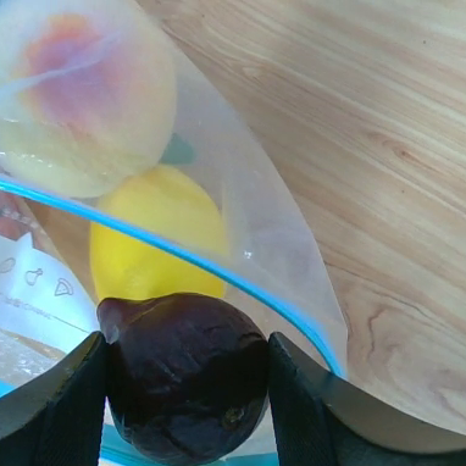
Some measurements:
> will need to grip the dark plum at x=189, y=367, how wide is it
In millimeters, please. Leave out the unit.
45
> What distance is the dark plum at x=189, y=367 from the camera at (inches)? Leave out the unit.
4.9
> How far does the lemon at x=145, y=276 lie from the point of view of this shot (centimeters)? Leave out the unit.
17.7
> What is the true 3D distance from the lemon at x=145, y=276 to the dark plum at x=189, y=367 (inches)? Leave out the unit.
2.4
